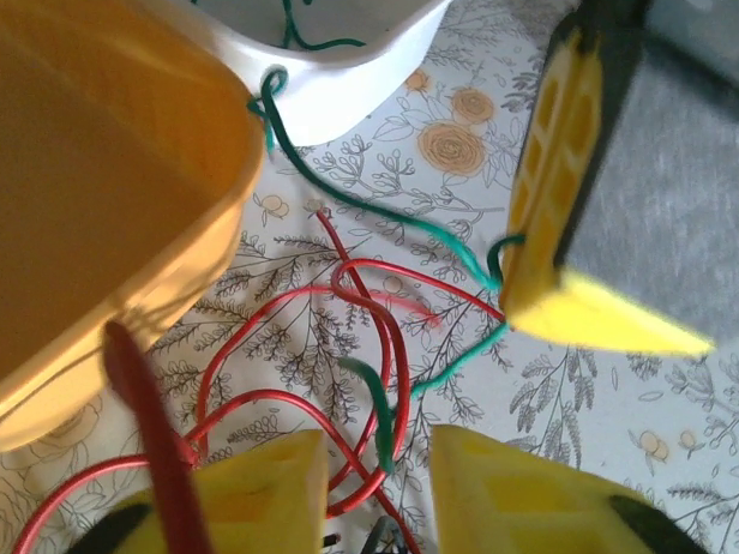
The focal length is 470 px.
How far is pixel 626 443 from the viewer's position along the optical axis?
0.200m

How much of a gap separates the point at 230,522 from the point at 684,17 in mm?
93

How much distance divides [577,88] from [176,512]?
96mm

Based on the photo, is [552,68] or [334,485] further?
[334,485]

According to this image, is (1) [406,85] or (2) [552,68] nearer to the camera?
(2) [552,68]

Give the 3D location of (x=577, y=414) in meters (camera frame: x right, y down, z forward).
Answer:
(0.091, 0.060, 0.202)

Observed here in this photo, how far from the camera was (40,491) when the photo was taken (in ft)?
0.501

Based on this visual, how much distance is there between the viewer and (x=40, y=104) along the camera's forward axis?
8.53 inches

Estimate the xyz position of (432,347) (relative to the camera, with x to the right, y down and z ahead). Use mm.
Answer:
(27, 31, 204)

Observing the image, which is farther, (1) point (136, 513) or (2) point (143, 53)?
(2) point (143, 53)

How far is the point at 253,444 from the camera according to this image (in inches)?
6.79

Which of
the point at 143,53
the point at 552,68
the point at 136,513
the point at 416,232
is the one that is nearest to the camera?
the point at 136,513

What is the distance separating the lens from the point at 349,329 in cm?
20.1

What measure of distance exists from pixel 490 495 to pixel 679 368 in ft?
0.676

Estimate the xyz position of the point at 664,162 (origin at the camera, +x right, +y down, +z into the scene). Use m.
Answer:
(0.043, -0.017, 0.068)

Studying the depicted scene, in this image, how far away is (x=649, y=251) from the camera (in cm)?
7.6

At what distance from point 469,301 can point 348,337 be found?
0.198 ft

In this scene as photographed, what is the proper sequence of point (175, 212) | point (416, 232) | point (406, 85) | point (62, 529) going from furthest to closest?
point (406, 85) > point (416, 232) > point (175, 212) > point (62, 529)

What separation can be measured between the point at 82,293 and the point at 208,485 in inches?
5.68

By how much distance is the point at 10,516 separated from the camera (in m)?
0.148

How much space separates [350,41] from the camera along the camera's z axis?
28.3cm

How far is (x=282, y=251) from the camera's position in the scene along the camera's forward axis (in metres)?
0.212

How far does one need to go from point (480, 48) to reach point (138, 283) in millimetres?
278
